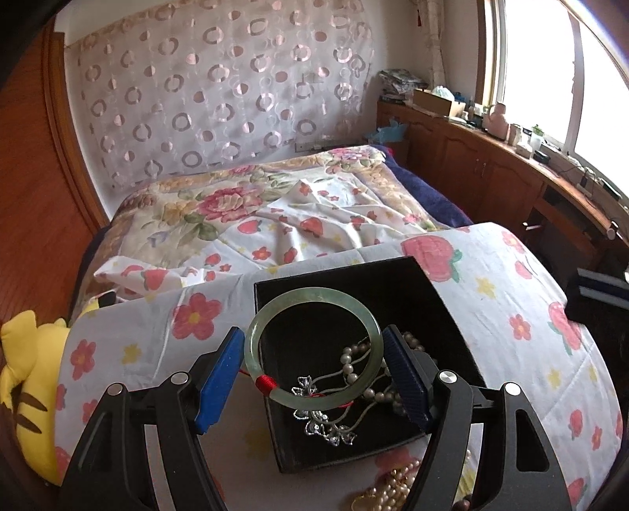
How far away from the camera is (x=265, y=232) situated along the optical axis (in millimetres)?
735

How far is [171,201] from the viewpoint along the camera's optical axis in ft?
2.904

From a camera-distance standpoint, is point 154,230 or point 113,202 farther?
point 113,202

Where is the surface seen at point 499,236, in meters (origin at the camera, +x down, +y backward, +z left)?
(-0.049, -0.295, -0.290)

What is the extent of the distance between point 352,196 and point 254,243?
1.381 ft

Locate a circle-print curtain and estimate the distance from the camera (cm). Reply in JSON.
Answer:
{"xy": [220, 90], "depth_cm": 129.5}

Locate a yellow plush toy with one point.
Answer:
[28,393]

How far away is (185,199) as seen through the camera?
91.5 cm

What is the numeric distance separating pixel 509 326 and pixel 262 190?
944mm

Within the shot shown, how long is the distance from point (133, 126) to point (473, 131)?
2.323 m

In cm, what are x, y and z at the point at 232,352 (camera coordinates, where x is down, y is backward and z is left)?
(3.7, -9.7, 3.6)

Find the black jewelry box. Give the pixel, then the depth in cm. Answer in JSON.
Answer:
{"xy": [444, 315], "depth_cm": 14.9}

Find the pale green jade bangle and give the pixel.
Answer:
[315,307]

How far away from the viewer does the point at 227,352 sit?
0.092 meters

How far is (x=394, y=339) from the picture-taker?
0.331ft

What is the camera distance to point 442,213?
2.669 feet

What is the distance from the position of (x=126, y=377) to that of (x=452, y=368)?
28.3 cm

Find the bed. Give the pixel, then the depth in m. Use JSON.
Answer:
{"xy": [244, 212], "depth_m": 0.826}

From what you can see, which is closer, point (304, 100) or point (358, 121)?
point (304, 100)

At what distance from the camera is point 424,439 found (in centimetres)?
13.3

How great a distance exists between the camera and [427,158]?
1.440 m
